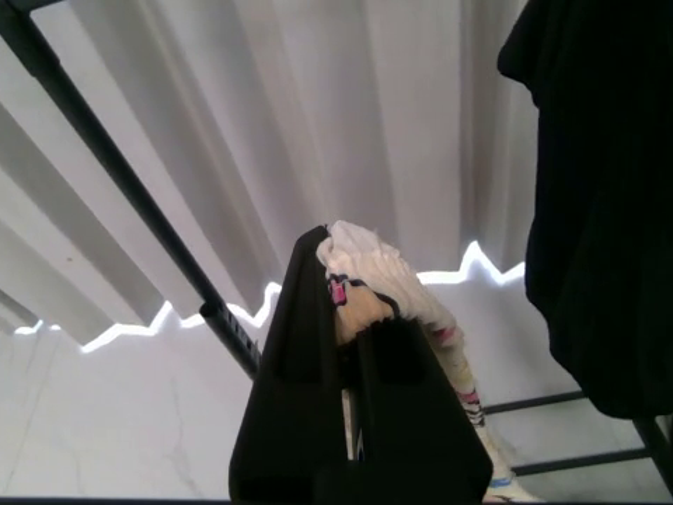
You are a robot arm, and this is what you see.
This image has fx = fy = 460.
**Question:** Straight-line distance, the spot at (24, 222) to the spot at (345, 187), in inches? Reply in plain English.
**Answer:** Taking depth into account, the spot at (24, 222) and the spot at (345, 187) are 32.0 inches apart.

**Question:** Report the depth value at the spot at (565, 155). Answer in inches. Reply in plain English.
**Answer:** Measured from the camera, the spot at (565, 155) is 21.8 inches away.

**Question:** Estimate depth: the spot at (24, 222). Answer in inches. Reply in plain English.
**Answer:** From the viewpoint of this photo, the spot at (24, 222) is 42.3 inches away.

**Question:** Estimate the distance that separates the spot at (565, 155) and the spot at (243, 39). Answer in inches. Reply in plain English.
**Answer:** distance from the spot at (565, 155) to the spot at (243, 39) is roughly 21.7 inches

**Question:** Can you tell how far the spot at (562, 453) is from the camera, in inches? Reply in plain English.
**Answer:** The distance between the lens and the spot at (562, 453) is 41.9 inches.

